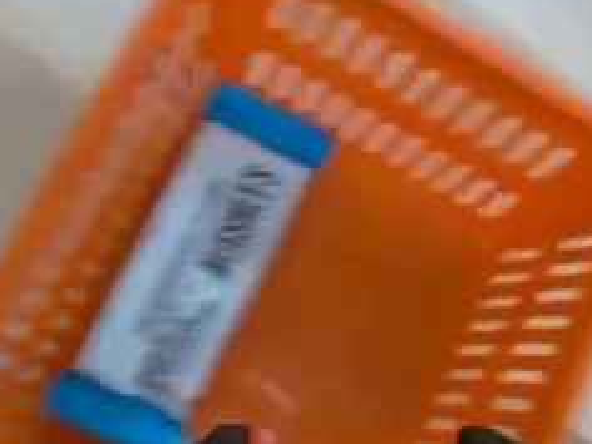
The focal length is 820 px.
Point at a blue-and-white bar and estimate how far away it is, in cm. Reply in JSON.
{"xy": [189, 287], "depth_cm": 19.6}
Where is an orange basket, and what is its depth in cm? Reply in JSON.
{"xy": [327, 317], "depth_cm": 21.4}
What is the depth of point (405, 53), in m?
0.180
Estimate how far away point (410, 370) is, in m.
0.216
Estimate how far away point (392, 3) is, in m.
0.169
